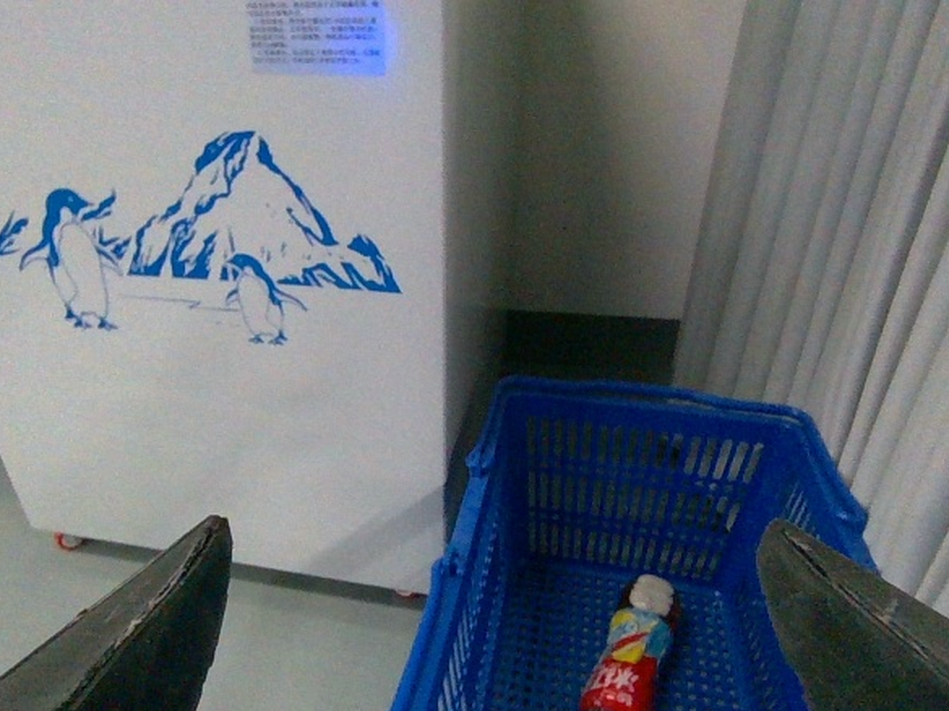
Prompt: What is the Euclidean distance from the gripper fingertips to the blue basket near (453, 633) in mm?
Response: Distance is 366 mm.

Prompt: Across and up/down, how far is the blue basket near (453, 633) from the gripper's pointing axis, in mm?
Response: Go 2 mm to the right and 289 mm down.

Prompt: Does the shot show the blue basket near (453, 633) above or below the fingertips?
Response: In the shot, the blue basket near (453, 633) is below the fingertips.

